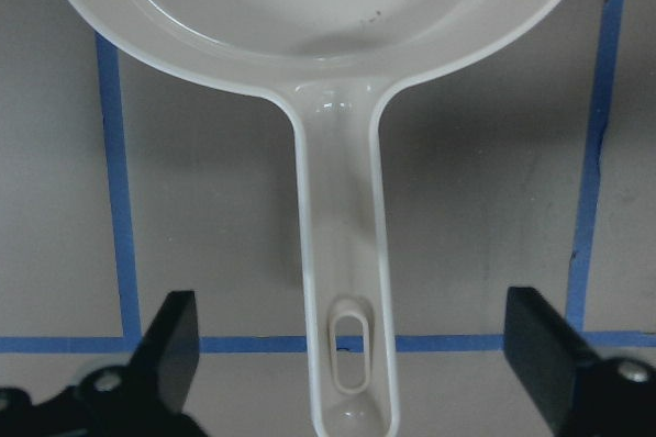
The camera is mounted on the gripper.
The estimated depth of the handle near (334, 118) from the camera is 188 millimetres.
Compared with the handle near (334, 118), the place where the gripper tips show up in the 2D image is lower.
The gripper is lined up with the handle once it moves 4 millimetres to the left and 51 millimetres up.
